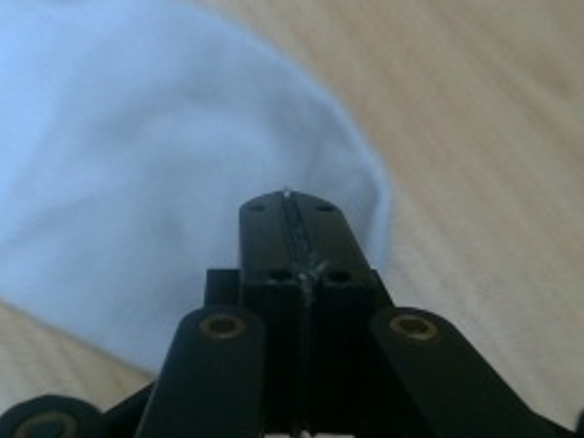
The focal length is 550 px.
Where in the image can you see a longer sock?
[11,127]

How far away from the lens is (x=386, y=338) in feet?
0.234

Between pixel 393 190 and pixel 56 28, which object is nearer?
pixel 56 28

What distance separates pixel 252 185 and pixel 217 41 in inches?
1.65

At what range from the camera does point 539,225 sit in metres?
0.169

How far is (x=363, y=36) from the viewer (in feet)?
0.516

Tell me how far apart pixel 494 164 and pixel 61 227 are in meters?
0.122

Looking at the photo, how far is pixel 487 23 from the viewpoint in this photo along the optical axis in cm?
17.3

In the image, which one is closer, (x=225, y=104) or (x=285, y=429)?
(x=285, y=429)

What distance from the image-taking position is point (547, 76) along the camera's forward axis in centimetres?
17.8

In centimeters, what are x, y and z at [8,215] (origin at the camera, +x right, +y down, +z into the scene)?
(-6.5, -0.1, 11.9)

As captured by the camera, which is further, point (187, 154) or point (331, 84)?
point (331, 84)

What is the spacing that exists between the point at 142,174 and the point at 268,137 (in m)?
0.031

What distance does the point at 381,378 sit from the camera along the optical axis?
0.071m

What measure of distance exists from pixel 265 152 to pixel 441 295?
6.5 centimetres

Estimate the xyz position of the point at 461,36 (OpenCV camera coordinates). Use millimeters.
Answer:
(50, -55, 169)

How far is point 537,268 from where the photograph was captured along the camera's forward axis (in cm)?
16.6

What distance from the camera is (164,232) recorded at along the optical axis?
11.6 centimetres
